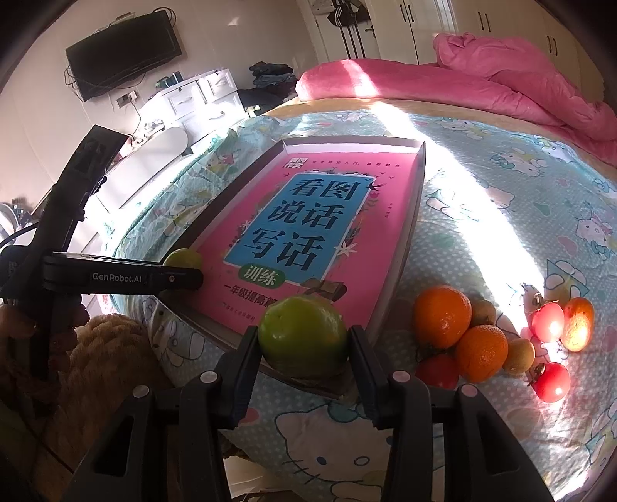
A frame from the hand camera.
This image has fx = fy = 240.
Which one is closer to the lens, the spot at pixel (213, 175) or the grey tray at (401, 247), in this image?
grey tray at (401, 247)
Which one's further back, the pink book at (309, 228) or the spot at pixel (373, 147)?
spot at pixel (373, 147)
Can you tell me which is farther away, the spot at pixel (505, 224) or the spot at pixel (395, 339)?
spot at pixel (505, 224)
